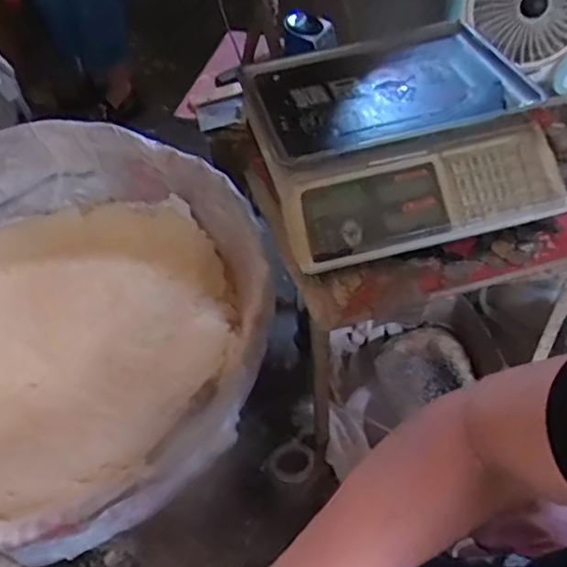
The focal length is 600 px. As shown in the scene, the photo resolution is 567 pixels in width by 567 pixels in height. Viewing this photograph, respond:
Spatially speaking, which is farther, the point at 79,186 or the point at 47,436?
the point at 79,186

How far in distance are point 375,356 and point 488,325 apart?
22.8 cm

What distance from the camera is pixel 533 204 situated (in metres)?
0.724

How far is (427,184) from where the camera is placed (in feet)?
2.316

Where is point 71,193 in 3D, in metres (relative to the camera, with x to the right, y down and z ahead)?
(-0.427, -0.182, 1.219)

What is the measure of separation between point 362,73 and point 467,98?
155mm

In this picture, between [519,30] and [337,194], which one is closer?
[337,194]

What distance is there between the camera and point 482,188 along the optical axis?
724 millimetres

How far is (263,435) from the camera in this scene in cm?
106.3

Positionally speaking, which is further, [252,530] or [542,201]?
[252,530]

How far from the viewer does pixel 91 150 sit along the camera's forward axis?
115.4cm

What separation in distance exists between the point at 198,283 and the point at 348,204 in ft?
1.423

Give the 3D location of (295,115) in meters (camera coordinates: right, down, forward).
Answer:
(0.015, -0.212, 0.766)

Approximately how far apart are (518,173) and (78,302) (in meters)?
0.726

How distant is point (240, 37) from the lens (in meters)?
1.223

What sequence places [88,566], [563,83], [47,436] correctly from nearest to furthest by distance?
[47,436] < [88,566] < [563,83]

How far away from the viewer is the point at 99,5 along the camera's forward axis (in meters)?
1.793

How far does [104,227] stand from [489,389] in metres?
0.934

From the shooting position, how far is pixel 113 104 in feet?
6.744

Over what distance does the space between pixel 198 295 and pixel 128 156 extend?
1.037 ft

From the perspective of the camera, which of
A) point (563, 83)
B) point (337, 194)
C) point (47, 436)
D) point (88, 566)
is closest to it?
point (337, 194)

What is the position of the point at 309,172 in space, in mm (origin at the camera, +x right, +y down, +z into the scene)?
(32, -133, 726)

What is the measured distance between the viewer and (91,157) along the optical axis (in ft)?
3.817
